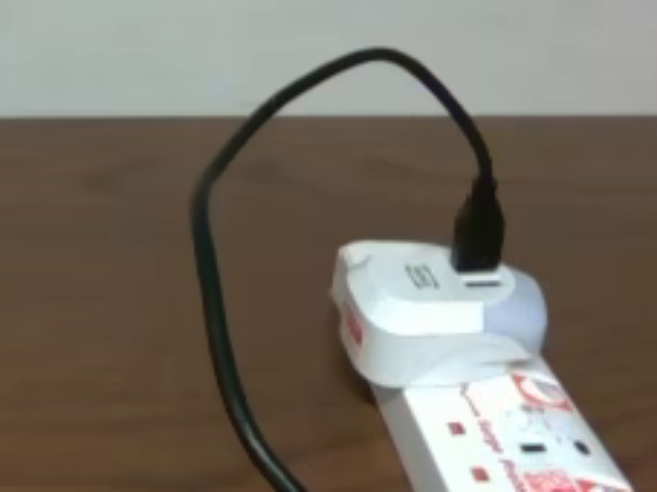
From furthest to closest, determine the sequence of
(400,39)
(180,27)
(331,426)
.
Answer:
(400,39) → (180,27) → (331,426)

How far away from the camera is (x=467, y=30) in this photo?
63.9 centimetres

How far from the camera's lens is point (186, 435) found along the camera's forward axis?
0.355 metres

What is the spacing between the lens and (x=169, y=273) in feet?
1.485

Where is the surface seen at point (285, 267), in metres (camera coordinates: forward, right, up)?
(0.470, -0.022, -0.011)

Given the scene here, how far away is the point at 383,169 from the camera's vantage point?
1.900ft

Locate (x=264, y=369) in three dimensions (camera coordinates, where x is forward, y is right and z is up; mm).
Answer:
(396, -27, -51)

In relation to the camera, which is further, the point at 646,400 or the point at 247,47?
the point at 247,47

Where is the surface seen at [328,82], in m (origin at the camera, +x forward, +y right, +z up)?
(0.636, -0.002, 0.107)

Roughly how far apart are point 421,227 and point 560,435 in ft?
0.630

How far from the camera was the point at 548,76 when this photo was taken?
2.189ft

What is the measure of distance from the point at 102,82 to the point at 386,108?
0.621ft

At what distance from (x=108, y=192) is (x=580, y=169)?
0.282m

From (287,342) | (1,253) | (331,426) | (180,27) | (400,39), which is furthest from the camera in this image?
(400,39)

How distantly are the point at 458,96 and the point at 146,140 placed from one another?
21.4cm

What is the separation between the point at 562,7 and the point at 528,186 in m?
0.138

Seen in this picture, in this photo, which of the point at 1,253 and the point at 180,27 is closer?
the point at 1,253

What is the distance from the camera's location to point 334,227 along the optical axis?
0.512m

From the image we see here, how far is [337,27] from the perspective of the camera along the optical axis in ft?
2.023

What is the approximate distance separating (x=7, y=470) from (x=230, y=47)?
354 millimetres

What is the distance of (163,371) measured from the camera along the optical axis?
387 millimetres

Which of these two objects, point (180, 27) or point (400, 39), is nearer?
point (180, 27)

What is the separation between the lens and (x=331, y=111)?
64.3 centimetres
